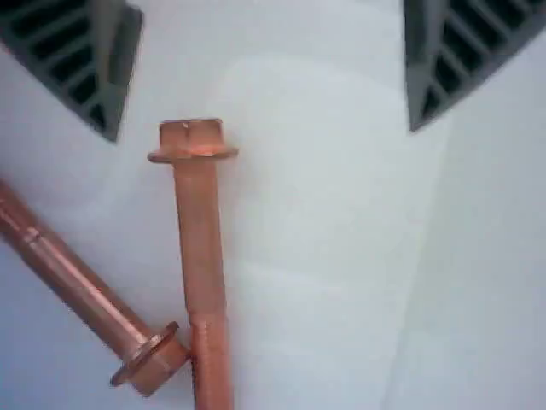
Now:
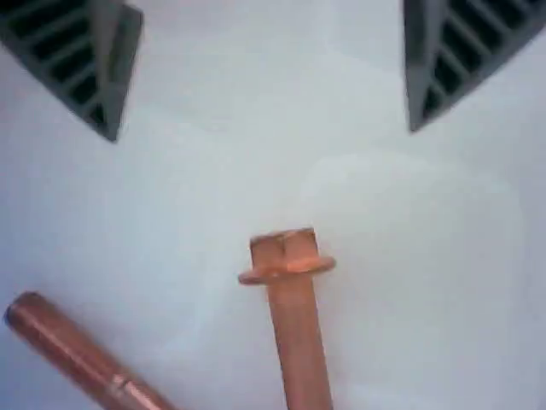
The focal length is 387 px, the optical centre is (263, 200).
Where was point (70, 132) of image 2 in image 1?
[126, 174]
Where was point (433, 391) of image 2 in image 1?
out of view
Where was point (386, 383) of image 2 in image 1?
out of view
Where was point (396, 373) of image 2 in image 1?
out of view
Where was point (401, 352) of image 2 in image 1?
out of view
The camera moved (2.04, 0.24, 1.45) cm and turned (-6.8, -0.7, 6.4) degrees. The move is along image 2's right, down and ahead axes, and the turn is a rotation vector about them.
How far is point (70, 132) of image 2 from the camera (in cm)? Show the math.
Match in image 1: (126, 174)
Lens distortion: small
With the camera's turn undone = (126, 174) rotated by (6.8, 0.7, -6.4) degrees = (125, 143)
Parallax in x = 125 − 70 = 55 px
Pixels from centre = 125 − 263 = -138 px
Depth = (focal length × move right − pixels from centre × move ahead) / parallax = (387 × 2.04 − (-138) × 1.45) / 55 = (789.48 − (-200.1)) / 55 = 989.58 / 55 = 18.0 cm
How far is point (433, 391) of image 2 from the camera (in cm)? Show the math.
Match in image 1: out of view, so can't triangulate
Estimated depth ≈ 19.4 cm
